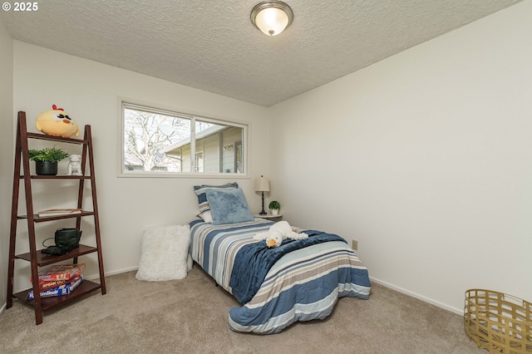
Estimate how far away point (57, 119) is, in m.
1.956
